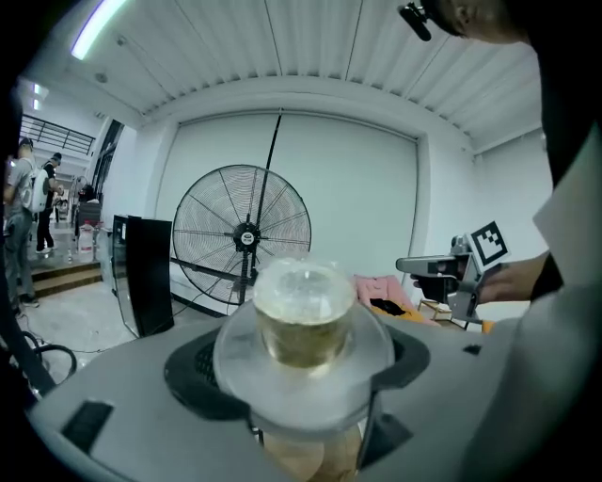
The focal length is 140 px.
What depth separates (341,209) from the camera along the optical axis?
4.921ft

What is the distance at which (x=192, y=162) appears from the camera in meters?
1.59

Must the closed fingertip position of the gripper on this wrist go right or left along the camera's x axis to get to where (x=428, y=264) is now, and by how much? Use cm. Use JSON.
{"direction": "right", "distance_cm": 21.3}

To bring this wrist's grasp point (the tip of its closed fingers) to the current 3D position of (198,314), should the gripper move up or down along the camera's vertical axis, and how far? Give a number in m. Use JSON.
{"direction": "down", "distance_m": 0.829}

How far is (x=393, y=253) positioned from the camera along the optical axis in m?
1.47

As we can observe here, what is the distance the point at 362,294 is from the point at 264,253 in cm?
80.9

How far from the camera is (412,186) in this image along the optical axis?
1.41 m

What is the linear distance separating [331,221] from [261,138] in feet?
4.50

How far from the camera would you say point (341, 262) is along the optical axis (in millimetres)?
1527

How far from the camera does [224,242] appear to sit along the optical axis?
0.81m

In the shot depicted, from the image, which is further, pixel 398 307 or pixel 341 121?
pixel 341 121

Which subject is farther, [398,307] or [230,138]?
[230,138]

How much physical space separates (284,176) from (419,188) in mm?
1610

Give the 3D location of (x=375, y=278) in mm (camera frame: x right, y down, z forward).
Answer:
(735, 341, 1312)

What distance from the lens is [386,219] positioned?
4.794 feet

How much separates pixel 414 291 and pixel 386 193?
1.12 metres

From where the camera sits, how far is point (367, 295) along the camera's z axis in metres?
1.06

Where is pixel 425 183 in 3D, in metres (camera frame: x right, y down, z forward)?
(1.402, -0.696, 1.244)

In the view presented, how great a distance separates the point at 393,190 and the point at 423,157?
0.61 m

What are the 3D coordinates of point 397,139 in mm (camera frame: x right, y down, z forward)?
(1227, -1350, 1387)

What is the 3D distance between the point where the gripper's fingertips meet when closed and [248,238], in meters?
0.77

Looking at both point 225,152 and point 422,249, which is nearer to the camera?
point 422,249

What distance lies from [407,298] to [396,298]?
0.14 meters

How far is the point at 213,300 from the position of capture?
147.5cm

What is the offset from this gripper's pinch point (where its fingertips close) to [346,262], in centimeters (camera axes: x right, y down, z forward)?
(48.1, 14.7, 141.5)
